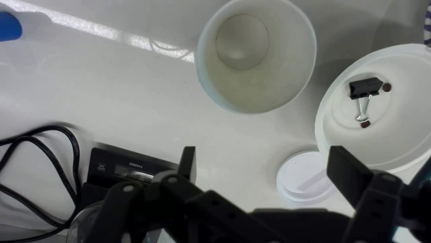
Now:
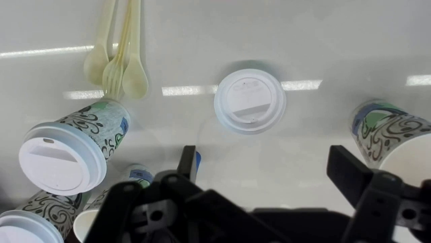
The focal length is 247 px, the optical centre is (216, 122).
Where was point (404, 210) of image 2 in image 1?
on the gripper
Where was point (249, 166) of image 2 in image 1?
[90, 64]
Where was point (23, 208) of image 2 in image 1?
out of view
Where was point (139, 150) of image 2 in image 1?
out of view
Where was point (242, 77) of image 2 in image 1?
out of view
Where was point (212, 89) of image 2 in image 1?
out of view
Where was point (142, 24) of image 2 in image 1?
out of view
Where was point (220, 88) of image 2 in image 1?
out of view
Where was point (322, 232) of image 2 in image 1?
on the gripper
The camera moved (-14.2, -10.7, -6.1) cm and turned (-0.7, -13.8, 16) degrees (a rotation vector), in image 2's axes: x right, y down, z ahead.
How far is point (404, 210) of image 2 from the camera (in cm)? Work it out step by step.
Same point in image 1: it moves with the camera, so can't triangulate
Depth ≈ 11.3 cm
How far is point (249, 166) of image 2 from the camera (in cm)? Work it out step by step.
Same point in image 1: (90, 64)
Lens distortion: small
Without the rotation = (90, 64) rotated by (0.7, 13.8, -16) degrees = (147, 92)
Disparity in x = 147 − 249 = -102 px
Pixels from centre = 147 − 216 = -69 px
Depth = (focal length × move right − pixels from centre × move ahead) / disparity = (247 × (-14.2) − (-69) × (-6.1)) / (-102) = (-3507.4 − 420.9) / (-102) = -3928.3 / (-102) = 38.5 cm
